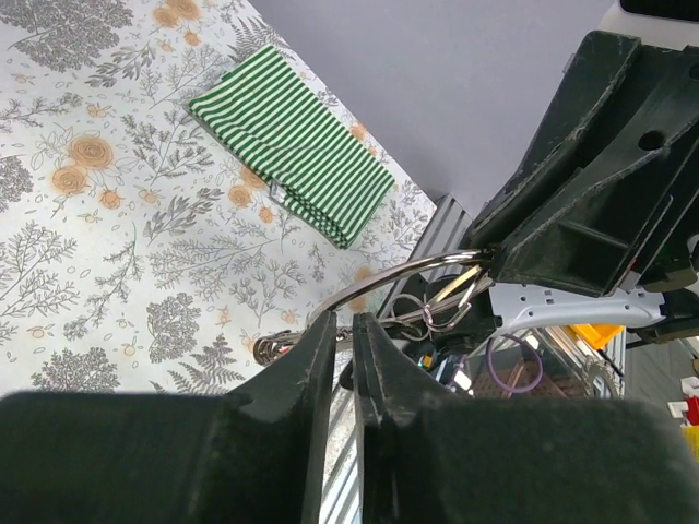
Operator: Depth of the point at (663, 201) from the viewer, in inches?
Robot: 6.7 in
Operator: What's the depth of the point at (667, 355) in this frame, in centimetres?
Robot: 334.9 cm
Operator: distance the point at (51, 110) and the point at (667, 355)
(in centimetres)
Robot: 415.7 cm
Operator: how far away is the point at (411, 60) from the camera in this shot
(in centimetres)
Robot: 66.1 cm
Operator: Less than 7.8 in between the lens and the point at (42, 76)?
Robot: no
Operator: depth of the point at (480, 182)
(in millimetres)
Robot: 752 mm
